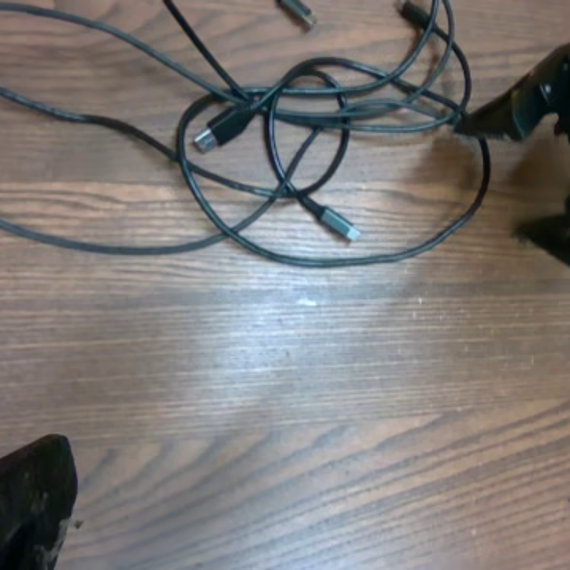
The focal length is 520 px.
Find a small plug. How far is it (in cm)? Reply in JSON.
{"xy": [227, 125], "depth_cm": 33.7}
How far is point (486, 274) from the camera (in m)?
0.376
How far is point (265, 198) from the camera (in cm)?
34.3
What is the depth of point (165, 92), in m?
0.335
